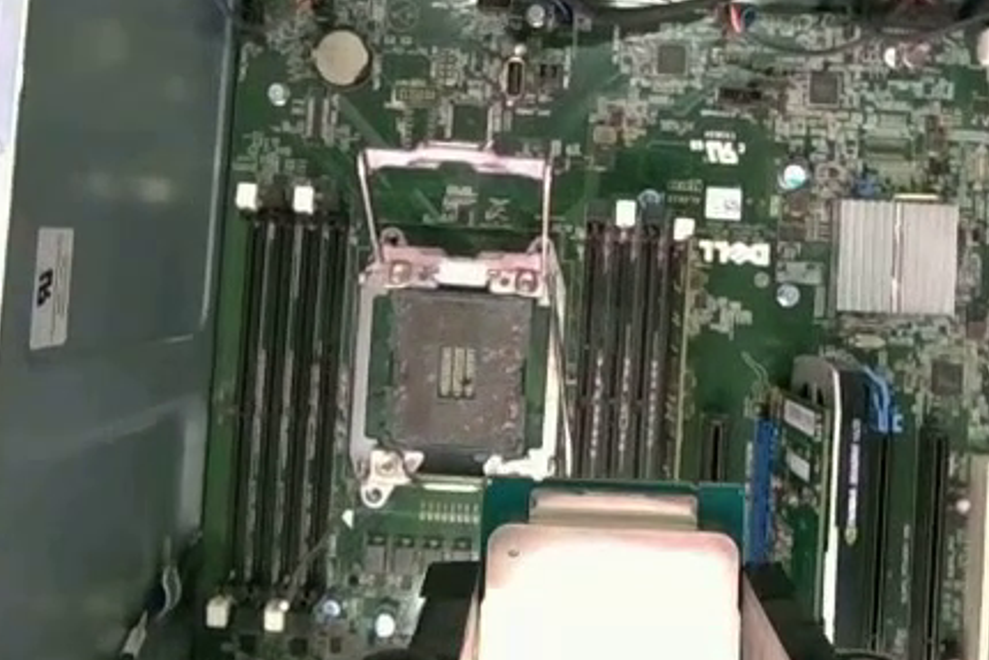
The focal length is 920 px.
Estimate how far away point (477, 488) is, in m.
0.333
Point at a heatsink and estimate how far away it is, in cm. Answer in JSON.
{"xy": [895, 258], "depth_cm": 33.3}
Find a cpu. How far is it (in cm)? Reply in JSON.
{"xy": [599, 626], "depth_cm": 14.9}
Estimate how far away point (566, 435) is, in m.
0.335
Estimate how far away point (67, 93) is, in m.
0.229
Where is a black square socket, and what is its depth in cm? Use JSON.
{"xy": [454, 371], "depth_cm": 33.5}
